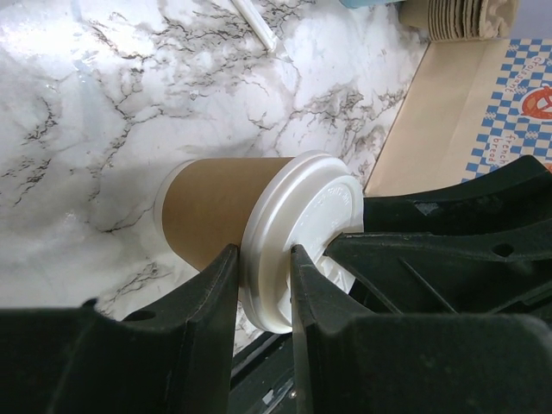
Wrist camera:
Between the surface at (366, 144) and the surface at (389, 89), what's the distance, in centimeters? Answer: 8.3 cm
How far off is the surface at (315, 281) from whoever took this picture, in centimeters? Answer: 10.0 cm
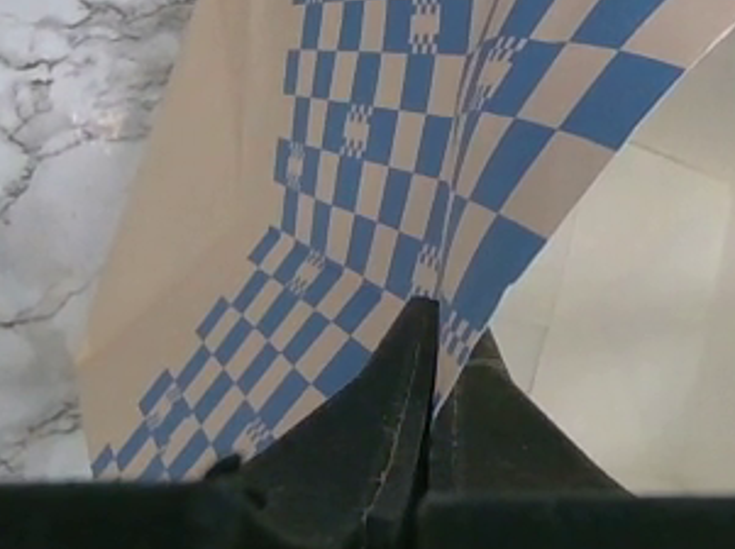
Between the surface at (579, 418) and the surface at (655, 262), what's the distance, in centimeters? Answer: 8.0 cm
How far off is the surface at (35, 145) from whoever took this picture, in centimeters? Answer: 35.0 cm
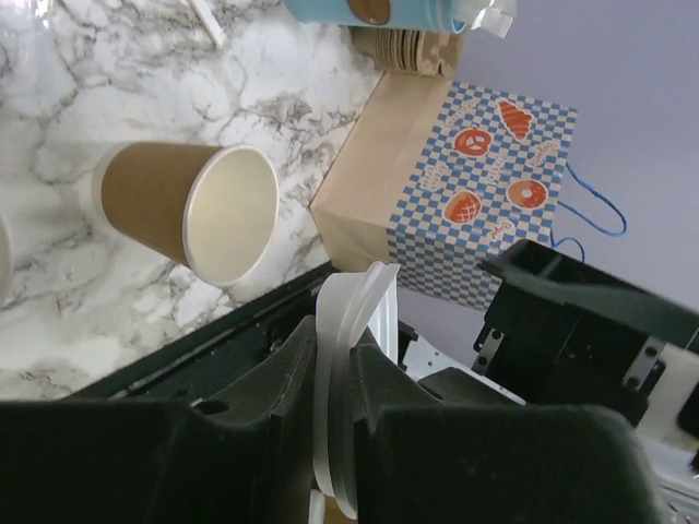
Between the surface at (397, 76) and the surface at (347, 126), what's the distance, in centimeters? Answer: 13.4 cm
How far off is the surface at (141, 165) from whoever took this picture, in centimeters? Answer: 25.0 cm
